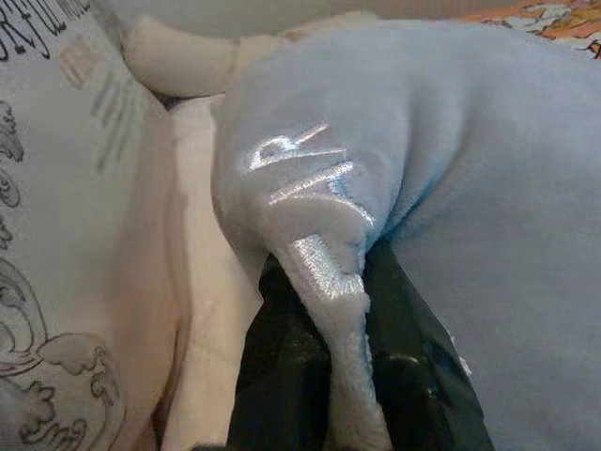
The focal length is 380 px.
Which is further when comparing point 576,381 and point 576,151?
point 576,151

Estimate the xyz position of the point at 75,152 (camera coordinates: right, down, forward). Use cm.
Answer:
(-21.8, -7.3, 36.9)

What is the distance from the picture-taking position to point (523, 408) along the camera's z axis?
7.9 cm

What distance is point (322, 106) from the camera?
107mm

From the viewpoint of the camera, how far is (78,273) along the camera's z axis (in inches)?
10.97

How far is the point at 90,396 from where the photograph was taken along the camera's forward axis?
0.218 meters

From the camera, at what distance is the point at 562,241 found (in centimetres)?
9.9

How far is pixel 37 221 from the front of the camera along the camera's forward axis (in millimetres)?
261

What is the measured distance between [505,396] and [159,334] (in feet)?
1.036

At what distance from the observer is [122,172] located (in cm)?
47.4

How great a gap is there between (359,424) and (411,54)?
12.3 centimetres

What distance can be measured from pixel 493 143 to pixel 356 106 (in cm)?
4.1

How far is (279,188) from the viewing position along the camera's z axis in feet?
0.253

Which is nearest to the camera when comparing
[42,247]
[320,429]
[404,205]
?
[320,429]

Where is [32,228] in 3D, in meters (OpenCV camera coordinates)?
(-0.177, 0.000, 0.252)

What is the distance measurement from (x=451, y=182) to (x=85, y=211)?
32.4 centimetres

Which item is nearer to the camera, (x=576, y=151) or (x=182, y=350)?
(x=576, y=151)

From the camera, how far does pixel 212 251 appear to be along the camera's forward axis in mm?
462

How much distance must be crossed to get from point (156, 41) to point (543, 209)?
97.4 cm

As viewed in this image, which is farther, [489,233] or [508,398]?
[489,233]

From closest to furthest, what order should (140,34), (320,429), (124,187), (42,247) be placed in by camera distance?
(320,429) → (42,247) → (124,187) → (140,34)

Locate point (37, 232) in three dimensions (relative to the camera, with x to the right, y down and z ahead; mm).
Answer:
(-176, 3, 255)

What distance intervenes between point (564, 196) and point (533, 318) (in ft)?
0.128
